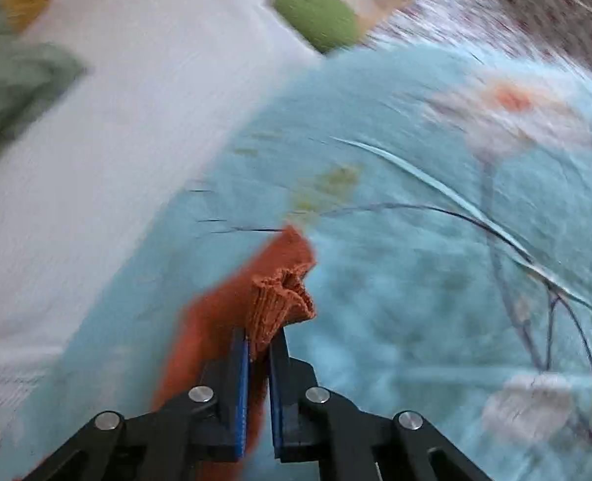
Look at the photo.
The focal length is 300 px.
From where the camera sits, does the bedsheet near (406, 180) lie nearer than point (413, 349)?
No
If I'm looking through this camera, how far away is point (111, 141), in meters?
0.309 m
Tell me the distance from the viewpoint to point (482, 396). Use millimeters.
92 mm
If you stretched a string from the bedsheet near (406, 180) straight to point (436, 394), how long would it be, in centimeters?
11.9 cm
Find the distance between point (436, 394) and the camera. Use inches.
4.1 in
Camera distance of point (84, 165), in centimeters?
30.1 cm
